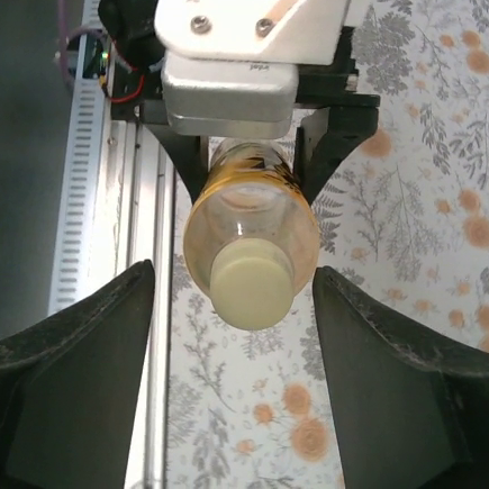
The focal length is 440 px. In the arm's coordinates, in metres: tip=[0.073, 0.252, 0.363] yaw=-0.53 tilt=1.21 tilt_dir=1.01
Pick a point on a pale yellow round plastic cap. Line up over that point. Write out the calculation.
Pale yellow round plastic cap: pixel (252, 272)
Spot straight below the gripper: (232, 276)
Error right in the image ≈ 0.007 m
Error up in the image ≈ 0.002 m
Image right, in the arm's axes = (cos(yaw), sin(yaw)) = (cos(-0.53), sin(-0.53)) = (0.863, -0.506)
Image up, in the arm's axes = (-sin(yaw), cos(yaw)) = (0.506, 0.863)
Move = error right · image right + error up · image up = 0.007 · (0.863, -0.506) + 0.002 · (0.506, 0.863) = (0.007, -0.002) m
Goal = tip + move = (0.073, 0.252) + (0.007, -0.002) = (0.080, 0.250) m
Distance to move = √(0.007² + (-0.002)²) = 0.007 m
Lined up before moving (within 0.02 m)? 0.007 < 0.02, so yes
